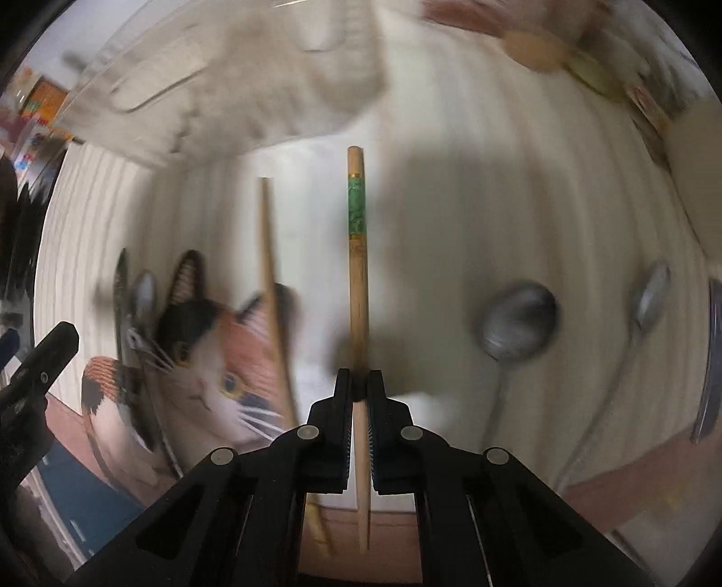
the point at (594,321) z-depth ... 12.0 cm
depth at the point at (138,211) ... 16.7 cm
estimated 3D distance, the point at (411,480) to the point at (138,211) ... 25.5 cm
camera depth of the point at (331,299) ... 14.2 cm
